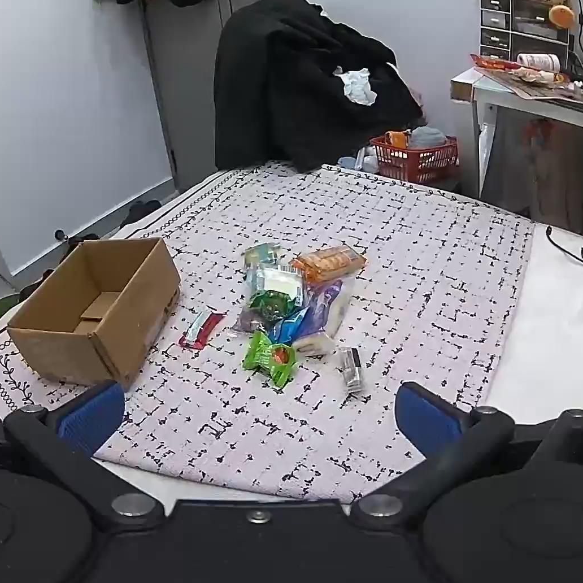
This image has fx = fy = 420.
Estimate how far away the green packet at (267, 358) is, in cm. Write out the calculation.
True size ≈ 6.1 cm
Endpoints: (247, 348), (294, 372)
Apparent size = sqrt((294 - 247)^2 + (372 - 348)^2) = 53 px
Depth = focal length * true size / apparent size = 420 * 6.1 / 53 = 48.3 cm
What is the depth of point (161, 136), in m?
1.879
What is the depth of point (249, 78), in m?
0.807
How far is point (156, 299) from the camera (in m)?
0.542
